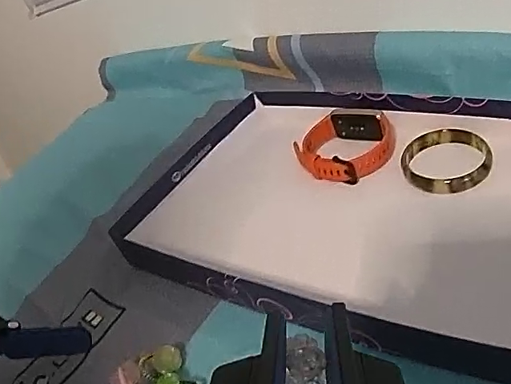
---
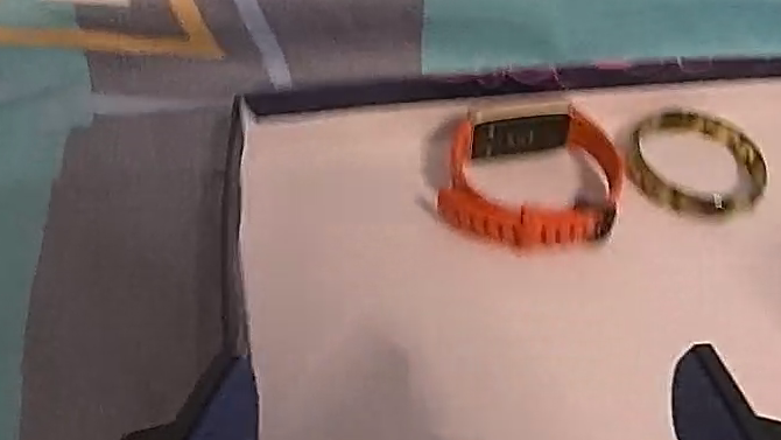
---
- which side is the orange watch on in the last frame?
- right
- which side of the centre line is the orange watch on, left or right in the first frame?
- right
